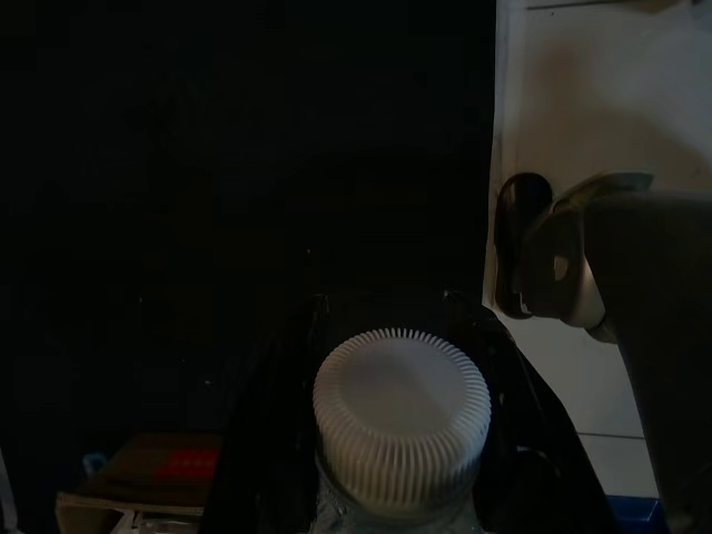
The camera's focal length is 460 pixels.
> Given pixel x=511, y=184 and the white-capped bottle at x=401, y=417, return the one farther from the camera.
pixel x=511, y=184
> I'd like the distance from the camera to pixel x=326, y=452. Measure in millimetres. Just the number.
65
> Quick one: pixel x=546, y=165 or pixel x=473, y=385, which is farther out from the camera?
pixel x=546, y=165
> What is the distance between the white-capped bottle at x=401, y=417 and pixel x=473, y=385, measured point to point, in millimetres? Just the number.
15
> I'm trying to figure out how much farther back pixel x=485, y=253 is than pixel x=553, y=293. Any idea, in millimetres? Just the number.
311
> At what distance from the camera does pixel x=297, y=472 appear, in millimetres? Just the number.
65
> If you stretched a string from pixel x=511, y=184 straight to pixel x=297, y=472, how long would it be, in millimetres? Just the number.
564
